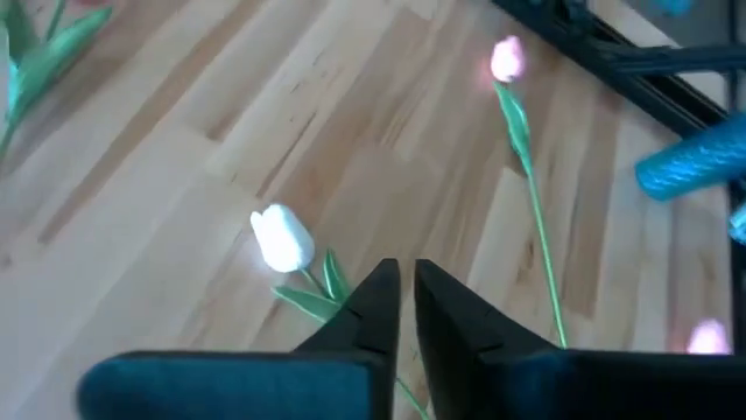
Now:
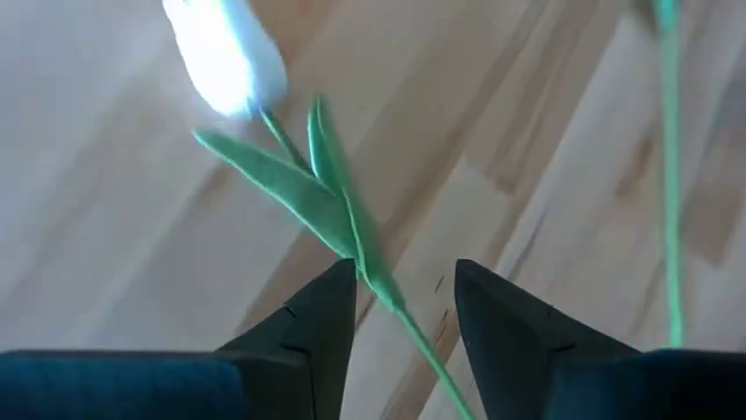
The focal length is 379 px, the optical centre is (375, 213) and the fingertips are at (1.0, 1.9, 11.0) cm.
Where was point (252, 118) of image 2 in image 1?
[294, 270]
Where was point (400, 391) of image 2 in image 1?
out of view
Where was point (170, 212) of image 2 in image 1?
[251, 334]
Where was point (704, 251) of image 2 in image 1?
[579, 310]
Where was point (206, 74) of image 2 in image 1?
[275, 254]
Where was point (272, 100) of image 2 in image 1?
[308, 262]
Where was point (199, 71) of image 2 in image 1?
[269, 251]
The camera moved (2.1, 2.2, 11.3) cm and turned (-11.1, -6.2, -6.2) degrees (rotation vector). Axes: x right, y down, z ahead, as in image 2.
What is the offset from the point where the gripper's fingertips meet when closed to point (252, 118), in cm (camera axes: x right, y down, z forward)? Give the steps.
Same point in image 1: (294, 270)
Lens distortion: small
With the camera's turn undone = (294, 270) rotated by (11.1, 6.2, 6.2) degrees = (335, 189)
Disparity in x = 335 − 252 = 83 px
Pixels from centre = 335 − 375 = -40 px
Depth = (focal length × move right − pixels from centre × move ahead) / disparity = (379 × 2.1 − (-40) × 11.3) / 83 = (795.9 − (-452)) / 83 = 1247.9 / 83 = 15.0 cm
Right of the camera = (x − centre x) × depth / focal length = (252 − 375) × 15.0 / 379 = -4.9 cm
Down from the camera = (y − centre y) × depth / focal length = (118 − 213) × 15.0 / 379 = -3.8 cm
Offset = (right, down, depth) − fingertips = (-4.9, -3.8, 15.0) − (1.0, 1.9, 11.0) = (-5.9, -5.7, 4.0) cm
Between the fingers? no
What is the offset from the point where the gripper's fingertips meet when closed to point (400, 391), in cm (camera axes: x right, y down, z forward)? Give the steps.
Same point in image 1: out of view, so can't triangulate
Depth ≈ 16.4 cm
Right of the camera = (x − centre x) × depth / focal length = (400 − 375) × 16.4 / 379 = 1.1 cm
Down from the camera = (y − centre y) × depth / focal length = (391 − 213) × 16.4 / 379 = 7.7 cm
Offset = (right, down, depth) − fingertips = (1.1, 7.7, 16.4) − (1.0, 1.9, 11.0) = (0.1, 5.8, 5.4) cm
Between the fingers? no
